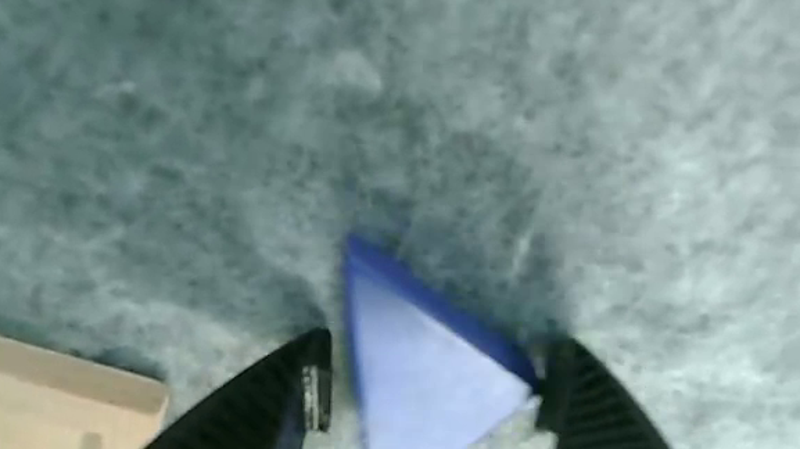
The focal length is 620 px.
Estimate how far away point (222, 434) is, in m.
0.093
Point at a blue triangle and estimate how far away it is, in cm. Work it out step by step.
Position in the image: (437, 379)
Opposite edges: (355, 378), (525, 356)
Size in the image = sqrt((525 - 355)^2 + (378 - 356)^2) = 171 px
True size: about 3.2 cm
Depth = focal length * true size / size in the image = 620 * 3.2 / 171 = 11.6 cm
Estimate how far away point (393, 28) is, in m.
0.094
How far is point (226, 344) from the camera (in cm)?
12.3
